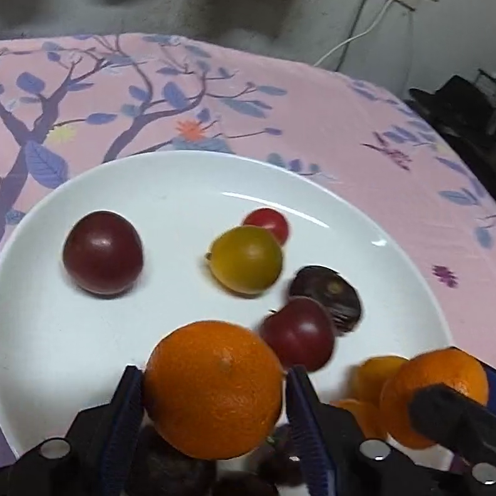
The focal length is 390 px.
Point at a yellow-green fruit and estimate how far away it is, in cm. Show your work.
Pixel: (246, 258)
Opposite edges: (220, 234), (272, 286)
Size in the image = √((272 − 220)² + (286 − 234)²) = 74 px
Actual size ≈ 3.9 cm
Distance = focal length × actual size ÷ size in the image = 390 × 3.9 ÷ 74 = 20.6 cm
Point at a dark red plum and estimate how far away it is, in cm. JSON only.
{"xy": [102, 253], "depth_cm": 17.7}
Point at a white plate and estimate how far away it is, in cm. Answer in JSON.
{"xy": [157, 183], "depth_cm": 24.3}
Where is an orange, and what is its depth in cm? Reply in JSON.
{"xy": [213, 390], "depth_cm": 10.5}
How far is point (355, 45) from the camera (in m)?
0.904
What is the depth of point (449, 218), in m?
0.357
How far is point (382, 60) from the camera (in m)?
0.961
